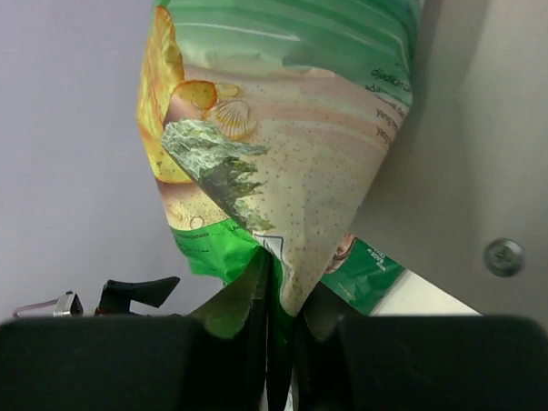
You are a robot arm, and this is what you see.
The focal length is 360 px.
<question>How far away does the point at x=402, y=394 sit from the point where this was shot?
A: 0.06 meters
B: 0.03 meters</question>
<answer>B</answer>
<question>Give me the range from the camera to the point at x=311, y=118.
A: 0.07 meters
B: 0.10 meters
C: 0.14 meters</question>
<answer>B</answer>
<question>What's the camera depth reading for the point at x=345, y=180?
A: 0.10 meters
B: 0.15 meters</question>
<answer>A</answer>
